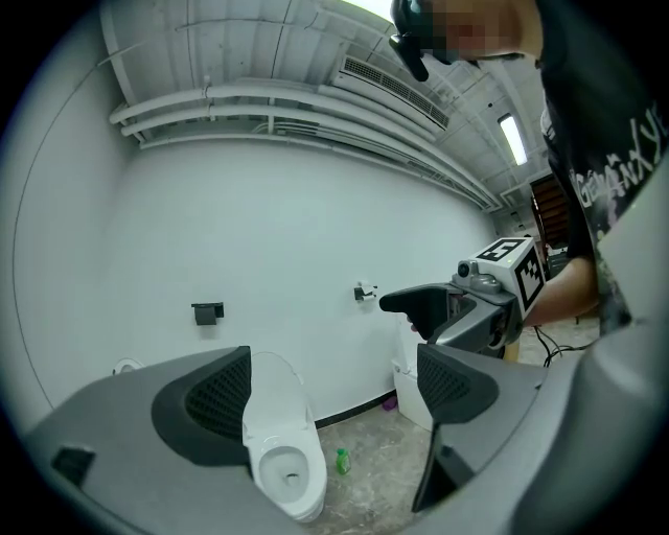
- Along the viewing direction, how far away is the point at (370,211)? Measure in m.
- 1.47 meters
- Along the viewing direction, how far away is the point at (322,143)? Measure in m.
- 1.32 meters
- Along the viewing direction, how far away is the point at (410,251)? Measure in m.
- 1.58 meters
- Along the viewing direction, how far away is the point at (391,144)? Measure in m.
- 1.36 meters
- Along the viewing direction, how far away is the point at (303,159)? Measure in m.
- 1.31 meters
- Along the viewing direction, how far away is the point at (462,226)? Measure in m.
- 2.24 meters
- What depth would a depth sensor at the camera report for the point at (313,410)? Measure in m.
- 0.94 meters
